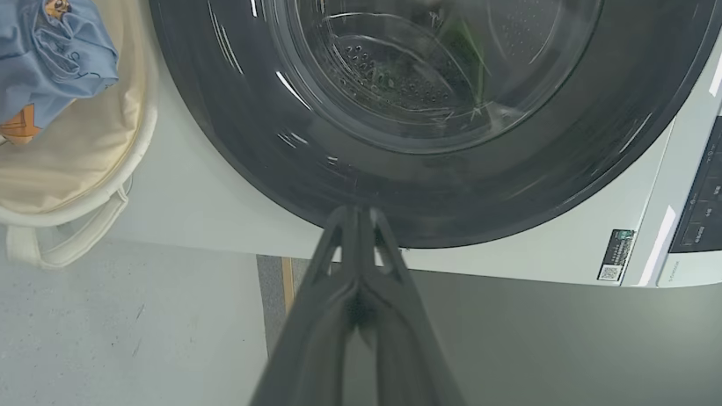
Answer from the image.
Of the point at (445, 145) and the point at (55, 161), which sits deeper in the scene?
The point at (445, 145)

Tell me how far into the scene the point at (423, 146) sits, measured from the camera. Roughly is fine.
0.45 m

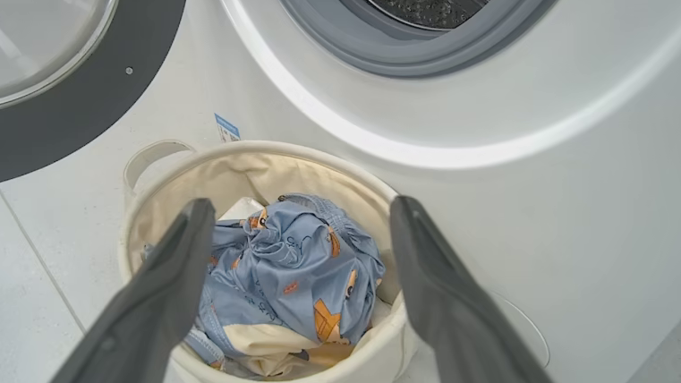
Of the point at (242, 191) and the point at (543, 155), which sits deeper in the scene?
The point at (242, 191)

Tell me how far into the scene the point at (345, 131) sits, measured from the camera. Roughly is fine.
0.48 m

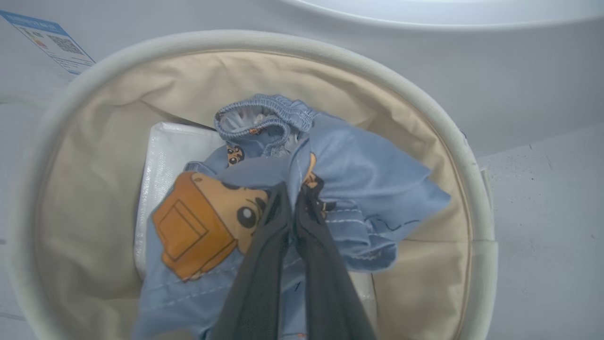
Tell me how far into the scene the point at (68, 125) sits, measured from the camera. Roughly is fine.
0.16 m

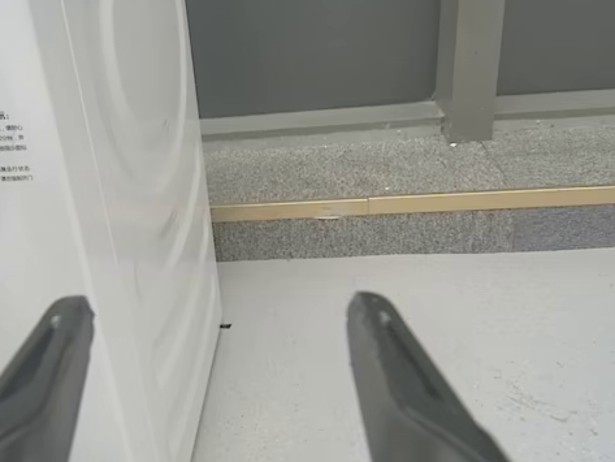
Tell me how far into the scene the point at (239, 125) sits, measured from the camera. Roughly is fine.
1.31 m

